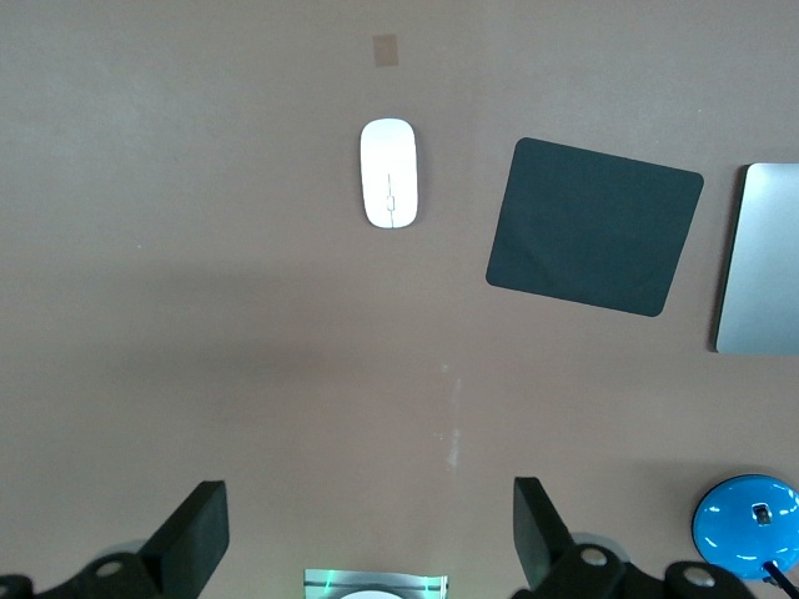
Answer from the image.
1. The mouse — how long is it?
Options: 7.2 inches | 4.4 inches | 2.7 inches
4.4 inches
2. I need the width of the mouse.
Options: 1.2 inches | 4.4 inches | 2.3 inches
2.3 inches
3. How far into the scene is the mouse, counting from the camera?
Options: 19.8 inches | 177.0 inches | 85.3 inches | 41.1 inches
19.8 inches
